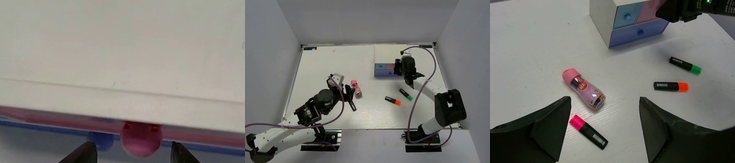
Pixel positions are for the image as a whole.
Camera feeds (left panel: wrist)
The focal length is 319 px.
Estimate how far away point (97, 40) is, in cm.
11.1
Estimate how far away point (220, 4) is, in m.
0.109
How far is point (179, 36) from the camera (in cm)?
10.9
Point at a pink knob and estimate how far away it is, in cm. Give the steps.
Position in the image: (140, 138)
Opposite edges: (120, 138), (161, 142)
Size in pixels = √((161 − 120)² + (142 − 138)²) = 41 px
Physical size ≈ 1.8 cm
Depth = focal length × physical size ÷ size in pixels = 319 × 1.8 ÷ 41 = 14.0 cm
